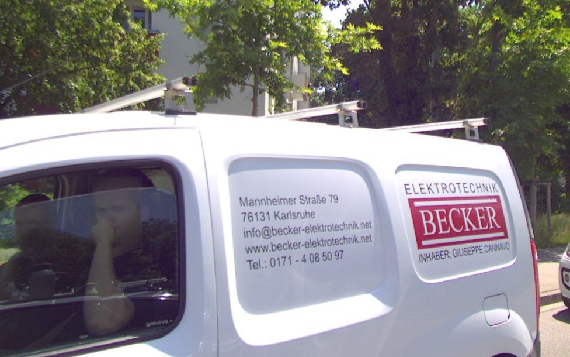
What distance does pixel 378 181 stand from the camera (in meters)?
2.54

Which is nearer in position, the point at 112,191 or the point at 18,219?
the point at 18,219

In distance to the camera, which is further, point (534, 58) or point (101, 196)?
point (534, 58)

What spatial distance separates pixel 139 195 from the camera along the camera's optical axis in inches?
82.9

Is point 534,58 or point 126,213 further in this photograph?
point 534,58

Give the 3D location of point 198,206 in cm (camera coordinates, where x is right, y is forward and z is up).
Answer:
(-28, 190, -9)

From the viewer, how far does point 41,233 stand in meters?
2.55

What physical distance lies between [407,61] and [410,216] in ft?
47.1

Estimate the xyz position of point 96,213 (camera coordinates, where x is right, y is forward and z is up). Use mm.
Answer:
(-556, 1746, -100)

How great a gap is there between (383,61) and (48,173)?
1514cm

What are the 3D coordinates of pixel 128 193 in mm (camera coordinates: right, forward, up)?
(-519, 1963, -49)

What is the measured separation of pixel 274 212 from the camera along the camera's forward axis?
2144mm

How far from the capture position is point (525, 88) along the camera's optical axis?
13.0 metres

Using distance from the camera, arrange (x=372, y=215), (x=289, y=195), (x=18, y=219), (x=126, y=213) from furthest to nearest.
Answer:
(x=372, y=215), (x=289, y=195), (x=126, y=213), (x=18, y=219)

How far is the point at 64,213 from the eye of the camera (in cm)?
165

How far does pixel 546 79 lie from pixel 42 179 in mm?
12217

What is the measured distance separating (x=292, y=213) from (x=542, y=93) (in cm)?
1170

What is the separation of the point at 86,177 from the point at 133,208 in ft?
0.90

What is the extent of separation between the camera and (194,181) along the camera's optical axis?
1.98m

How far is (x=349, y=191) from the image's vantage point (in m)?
2.44

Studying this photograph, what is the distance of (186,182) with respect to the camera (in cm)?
195

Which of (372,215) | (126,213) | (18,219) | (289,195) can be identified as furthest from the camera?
(372,215)

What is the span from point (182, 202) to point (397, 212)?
1.02 meters
